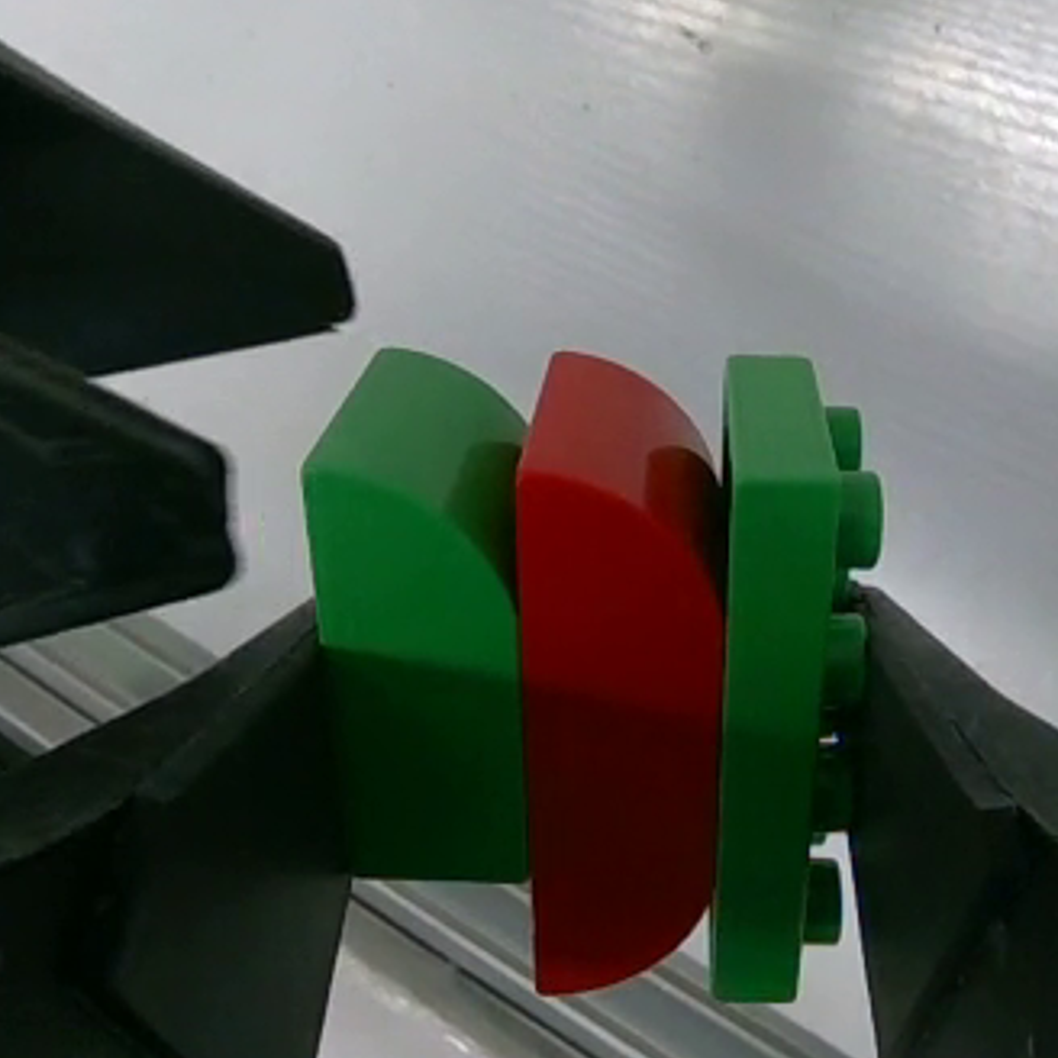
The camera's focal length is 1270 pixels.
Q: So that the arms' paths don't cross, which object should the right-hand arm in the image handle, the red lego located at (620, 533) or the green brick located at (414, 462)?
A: the red lego
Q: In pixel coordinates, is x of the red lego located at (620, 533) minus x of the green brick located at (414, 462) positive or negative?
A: positive
